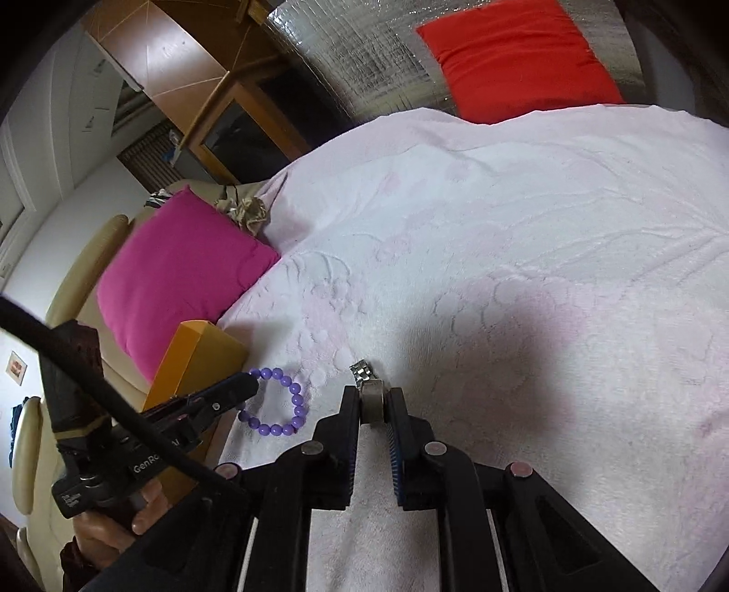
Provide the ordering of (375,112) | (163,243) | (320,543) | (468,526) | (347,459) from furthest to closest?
1. (375,112)
2. (163,243)
3. (320,543)
4. (347,459)
5. (468,526)

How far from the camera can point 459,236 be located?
22.4 cm

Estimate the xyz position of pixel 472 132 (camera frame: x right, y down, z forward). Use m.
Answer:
(0.157, -0.281, 0.331)

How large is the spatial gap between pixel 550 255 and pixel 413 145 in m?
0.29

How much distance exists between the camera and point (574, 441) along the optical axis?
95mm

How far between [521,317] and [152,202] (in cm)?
110.5

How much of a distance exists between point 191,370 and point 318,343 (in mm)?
146

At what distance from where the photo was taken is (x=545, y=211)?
0.18 m

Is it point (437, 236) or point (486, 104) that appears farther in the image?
point (486, 104)

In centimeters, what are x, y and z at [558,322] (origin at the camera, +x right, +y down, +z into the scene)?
(10.7, 0.2, 13.2)

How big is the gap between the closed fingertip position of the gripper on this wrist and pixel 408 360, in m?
0.06

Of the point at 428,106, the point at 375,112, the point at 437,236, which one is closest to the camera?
the point at 437,236

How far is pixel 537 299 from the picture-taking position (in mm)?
148

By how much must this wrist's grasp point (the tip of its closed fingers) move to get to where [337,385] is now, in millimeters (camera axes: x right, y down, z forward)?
(-24, 13, 75)

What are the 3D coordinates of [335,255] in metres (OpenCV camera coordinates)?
(-0.041, -0.079, 0.340)

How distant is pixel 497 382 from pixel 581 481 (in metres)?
0.07

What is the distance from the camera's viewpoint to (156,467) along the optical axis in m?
0.09

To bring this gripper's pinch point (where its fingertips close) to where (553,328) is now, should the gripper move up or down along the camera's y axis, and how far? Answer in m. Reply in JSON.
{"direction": "up", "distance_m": 0.031}

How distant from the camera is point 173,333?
41.3 cm

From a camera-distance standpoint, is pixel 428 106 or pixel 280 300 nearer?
pixel 280 300

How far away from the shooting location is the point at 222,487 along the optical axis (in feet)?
0.20

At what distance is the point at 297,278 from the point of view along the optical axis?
0.35 metres

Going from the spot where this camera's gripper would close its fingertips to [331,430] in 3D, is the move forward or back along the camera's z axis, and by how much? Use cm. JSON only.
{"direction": "back", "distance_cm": 3.2}

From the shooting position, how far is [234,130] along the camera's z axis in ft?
2.24

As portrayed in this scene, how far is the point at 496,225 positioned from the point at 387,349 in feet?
0.45

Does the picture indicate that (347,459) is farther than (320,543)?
No

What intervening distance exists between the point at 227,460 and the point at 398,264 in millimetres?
249
